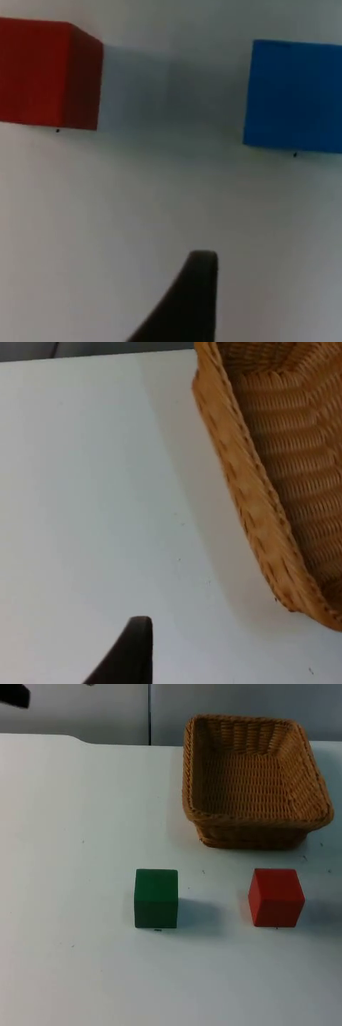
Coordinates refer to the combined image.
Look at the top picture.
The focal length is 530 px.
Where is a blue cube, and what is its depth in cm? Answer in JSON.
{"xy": [303, 96], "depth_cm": 24.1}
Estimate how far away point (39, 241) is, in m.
0.300
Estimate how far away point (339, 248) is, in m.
0.290
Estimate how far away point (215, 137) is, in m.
0.295
